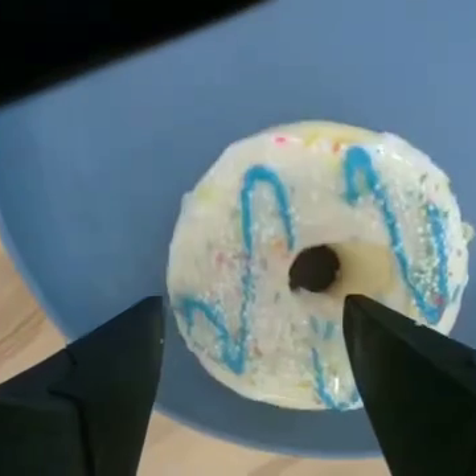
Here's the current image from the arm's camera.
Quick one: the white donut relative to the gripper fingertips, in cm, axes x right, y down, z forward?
(1.7, -1.3, 0.6)
